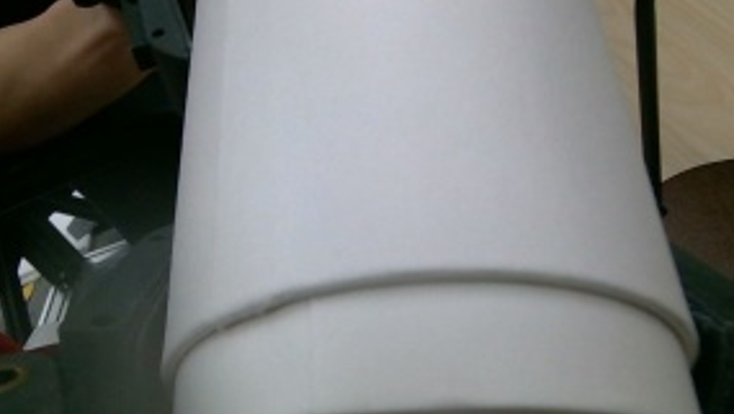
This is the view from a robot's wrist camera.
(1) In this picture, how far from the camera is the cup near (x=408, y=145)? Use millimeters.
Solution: 55 mm
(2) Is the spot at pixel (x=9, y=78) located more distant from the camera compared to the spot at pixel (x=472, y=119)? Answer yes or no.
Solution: yes
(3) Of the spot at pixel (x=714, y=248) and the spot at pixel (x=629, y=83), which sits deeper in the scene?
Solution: the spot at pixel (x=629, y=83)
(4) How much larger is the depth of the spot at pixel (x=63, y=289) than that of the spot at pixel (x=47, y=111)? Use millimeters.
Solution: 1063 mm
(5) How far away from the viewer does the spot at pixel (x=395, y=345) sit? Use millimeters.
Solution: 47 mm
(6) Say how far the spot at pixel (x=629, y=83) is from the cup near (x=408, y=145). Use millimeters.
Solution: 333 mm
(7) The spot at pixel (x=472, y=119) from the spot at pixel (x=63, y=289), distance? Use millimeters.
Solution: 1610 mm
